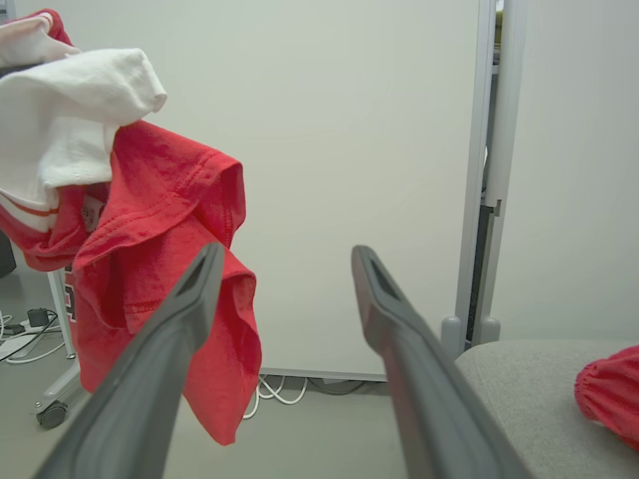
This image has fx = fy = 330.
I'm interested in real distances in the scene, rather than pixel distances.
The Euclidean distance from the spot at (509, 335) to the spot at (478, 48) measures 59.0 centimetres.
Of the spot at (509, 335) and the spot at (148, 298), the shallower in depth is the spot at (148, 298).
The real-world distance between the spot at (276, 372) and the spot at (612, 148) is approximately 84.6 centimetres.
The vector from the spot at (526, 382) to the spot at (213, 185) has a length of 41.4 centimetres.
